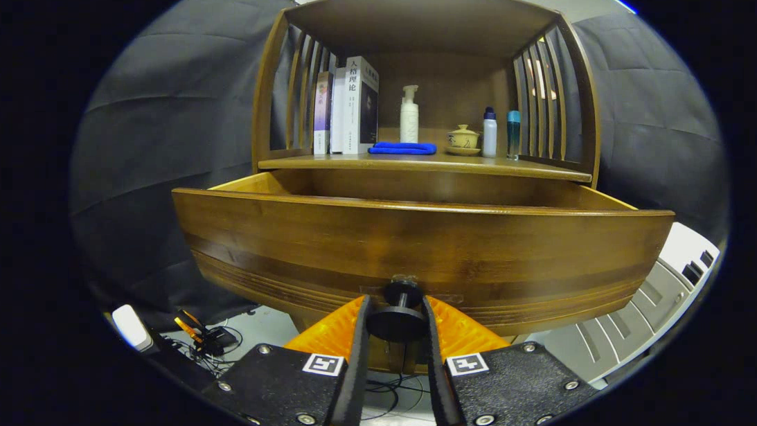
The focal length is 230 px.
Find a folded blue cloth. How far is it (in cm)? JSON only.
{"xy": [403, 148], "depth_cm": 48.4}
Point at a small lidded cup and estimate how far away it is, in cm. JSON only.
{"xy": [463, 138], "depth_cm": 48.3}
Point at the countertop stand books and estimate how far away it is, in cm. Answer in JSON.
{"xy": [351, 109], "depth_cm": 44.9}
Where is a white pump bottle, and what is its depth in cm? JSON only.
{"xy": [408, 116], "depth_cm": 50.6}
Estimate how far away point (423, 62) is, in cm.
54.5
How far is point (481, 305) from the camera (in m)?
0.14
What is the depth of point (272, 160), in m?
0.34
